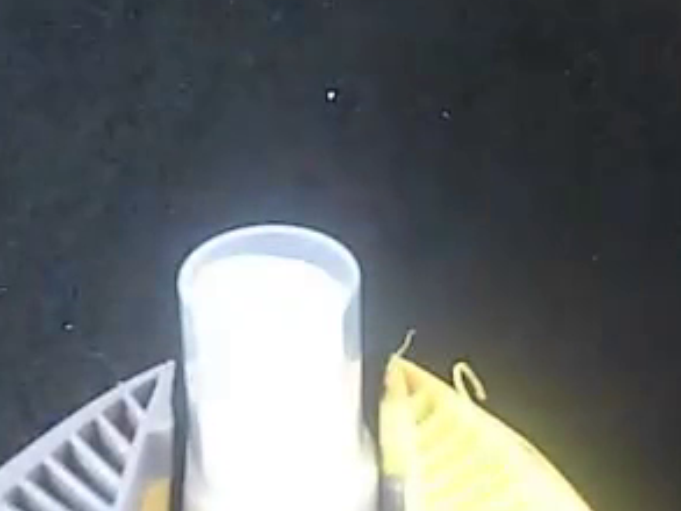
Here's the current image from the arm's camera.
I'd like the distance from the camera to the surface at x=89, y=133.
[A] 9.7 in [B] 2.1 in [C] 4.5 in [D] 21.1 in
A
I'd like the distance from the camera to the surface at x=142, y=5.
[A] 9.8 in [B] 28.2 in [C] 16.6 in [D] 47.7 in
A
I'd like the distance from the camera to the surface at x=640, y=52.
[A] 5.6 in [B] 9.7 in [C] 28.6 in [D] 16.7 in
B
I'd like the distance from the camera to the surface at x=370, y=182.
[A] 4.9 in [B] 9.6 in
B
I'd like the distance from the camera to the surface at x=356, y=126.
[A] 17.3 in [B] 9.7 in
B
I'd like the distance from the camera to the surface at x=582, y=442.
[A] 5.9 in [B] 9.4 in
B
